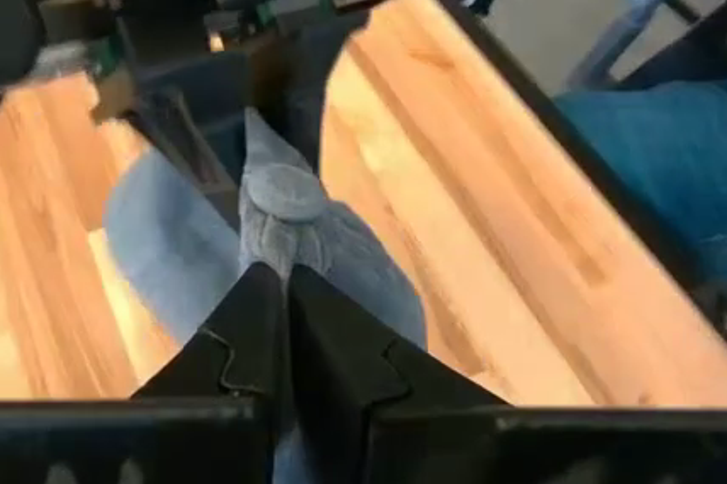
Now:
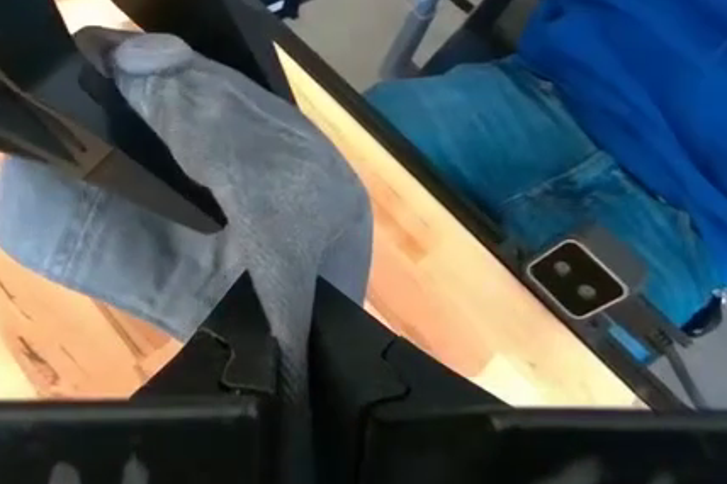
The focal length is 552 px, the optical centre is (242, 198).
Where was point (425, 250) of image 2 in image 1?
[606, 278]
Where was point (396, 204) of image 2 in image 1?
[578, 223]
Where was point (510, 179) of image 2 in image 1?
[714, 217]
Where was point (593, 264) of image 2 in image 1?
out of view
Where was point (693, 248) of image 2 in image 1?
out of view
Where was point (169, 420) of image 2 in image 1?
on the gripper
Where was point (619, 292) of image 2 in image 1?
out of view
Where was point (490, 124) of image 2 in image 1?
[699, 153]
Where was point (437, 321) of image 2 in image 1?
[607, 351]
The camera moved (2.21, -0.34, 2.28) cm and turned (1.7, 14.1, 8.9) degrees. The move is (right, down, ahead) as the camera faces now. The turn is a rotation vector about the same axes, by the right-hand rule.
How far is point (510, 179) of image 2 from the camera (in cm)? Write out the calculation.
In image 1: (714, 217)
Lens distortion: too large to triangulate
Depth by eye ≈ 64.7 cm
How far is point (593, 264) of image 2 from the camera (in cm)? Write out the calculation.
In image 1: out of view, so can't triangulate
Depth by eye ≈ 31.4 cm
